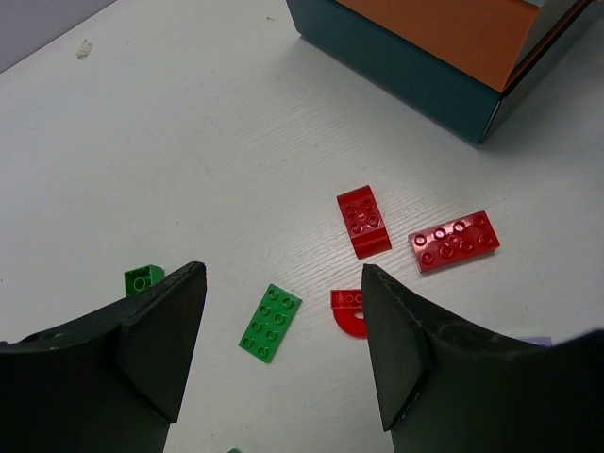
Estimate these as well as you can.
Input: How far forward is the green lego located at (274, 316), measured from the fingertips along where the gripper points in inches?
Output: 2.6
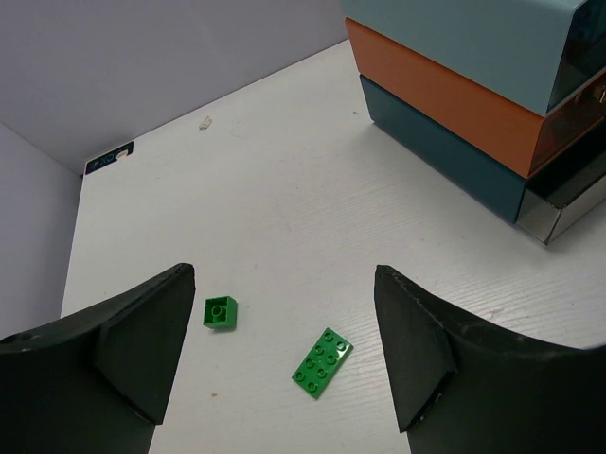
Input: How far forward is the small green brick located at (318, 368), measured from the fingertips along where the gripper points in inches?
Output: 1.8
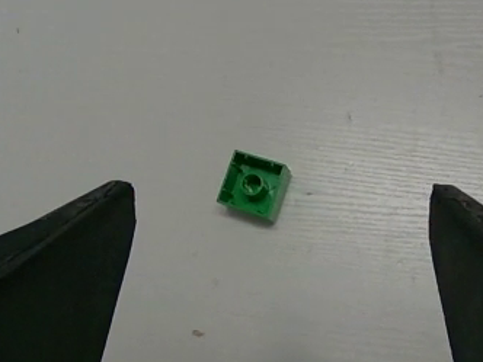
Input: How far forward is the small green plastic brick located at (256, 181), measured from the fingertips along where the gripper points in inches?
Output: 4.2
